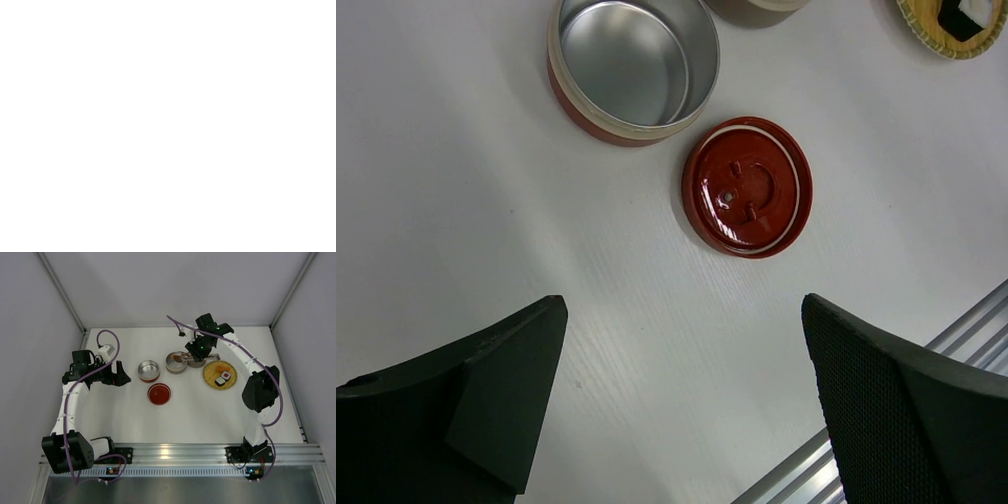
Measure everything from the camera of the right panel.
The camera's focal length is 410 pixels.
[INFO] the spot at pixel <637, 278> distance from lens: 13 in.
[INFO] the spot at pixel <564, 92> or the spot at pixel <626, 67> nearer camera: The spot at pixel <564, 92>.
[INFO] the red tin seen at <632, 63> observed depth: 12 in.
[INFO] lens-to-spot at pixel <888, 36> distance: 16 in.
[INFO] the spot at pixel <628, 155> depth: 12 in.
